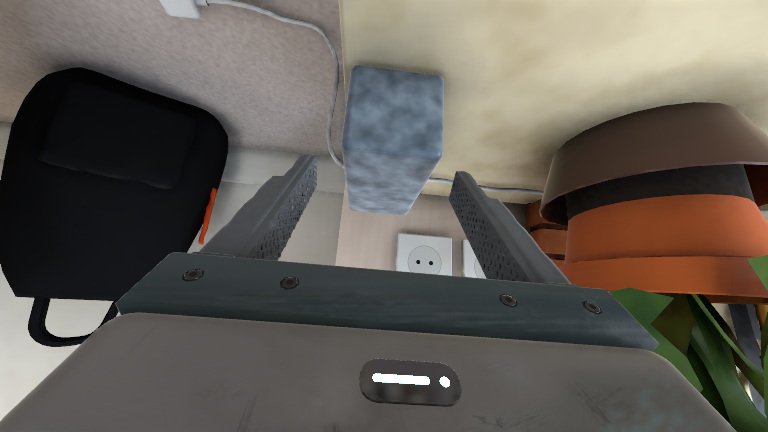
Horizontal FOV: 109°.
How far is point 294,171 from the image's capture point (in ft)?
0.540

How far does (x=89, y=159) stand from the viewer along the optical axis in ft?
1.594

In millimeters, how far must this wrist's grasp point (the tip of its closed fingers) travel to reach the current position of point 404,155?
27

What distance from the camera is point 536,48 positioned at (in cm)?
18.0

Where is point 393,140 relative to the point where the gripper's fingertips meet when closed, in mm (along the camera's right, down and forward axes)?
(5, -22, -22)

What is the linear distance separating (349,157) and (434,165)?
0.061m

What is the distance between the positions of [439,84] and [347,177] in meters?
0.099

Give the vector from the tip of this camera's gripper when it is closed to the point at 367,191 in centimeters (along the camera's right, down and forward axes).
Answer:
(-1.6, 0.5, 4.9)

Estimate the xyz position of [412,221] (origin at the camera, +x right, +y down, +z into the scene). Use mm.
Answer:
(45, 9, 433)

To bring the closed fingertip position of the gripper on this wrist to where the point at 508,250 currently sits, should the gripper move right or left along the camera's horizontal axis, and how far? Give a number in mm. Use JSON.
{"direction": "right", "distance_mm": 52}

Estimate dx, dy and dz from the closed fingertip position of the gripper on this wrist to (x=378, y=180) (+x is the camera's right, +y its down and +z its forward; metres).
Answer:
(-0.006, -0.001, 0.023)

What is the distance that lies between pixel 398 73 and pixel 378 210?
0.485 ft

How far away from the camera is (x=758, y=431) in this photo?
0.175 m

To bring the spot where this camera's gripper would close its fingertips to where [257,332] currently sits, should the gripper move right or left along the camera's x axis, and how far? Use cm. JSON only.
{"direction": "left", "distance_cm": 2.7}

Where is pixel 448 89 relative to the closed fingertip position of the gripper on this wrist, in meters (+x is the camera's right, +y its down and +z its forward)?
(0.050, -0.073, 0.014)

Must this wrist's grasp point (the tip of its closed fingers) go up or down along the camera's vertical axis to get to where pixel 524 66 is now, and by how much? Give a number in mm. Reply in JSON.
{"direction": "up", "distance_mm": 77}

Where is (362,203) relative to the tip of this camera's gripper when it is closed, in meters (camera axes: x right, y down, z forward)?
(-0.024, 0.015, 0.084)

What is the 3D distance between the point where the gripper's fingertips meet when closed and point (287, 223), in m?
0.090

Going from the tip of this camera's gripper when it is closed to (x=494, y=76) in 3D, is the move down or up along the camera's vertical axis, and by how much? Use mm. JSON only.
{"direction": "up", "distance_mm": 75}

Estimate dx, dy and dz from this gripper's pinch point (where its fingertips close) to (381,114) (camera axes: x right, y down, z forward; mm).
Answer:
(-3, -41, -17)
